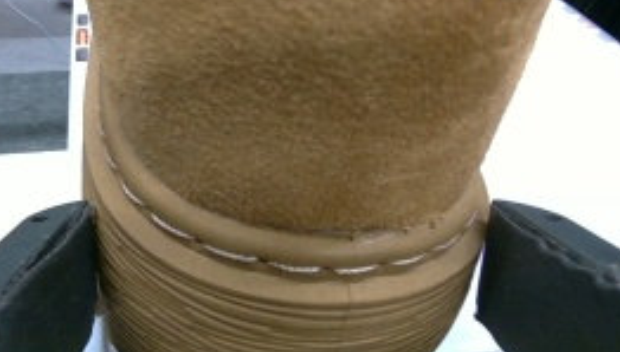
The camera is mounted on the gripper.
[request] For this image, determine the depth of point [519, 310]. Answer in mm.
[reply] 89 mm
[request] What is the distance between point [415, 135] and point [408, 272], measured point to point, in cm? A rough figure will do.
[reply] 2 cm
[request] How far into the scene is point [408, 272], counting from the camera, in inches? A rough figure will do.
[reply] 3 in
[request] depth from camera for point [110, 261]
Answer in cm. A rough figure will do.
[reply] 8 cm
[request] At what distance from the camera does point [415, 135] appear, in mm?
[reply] 65 mm
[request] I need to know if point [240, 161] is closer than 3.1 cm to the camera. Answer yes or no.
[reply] no
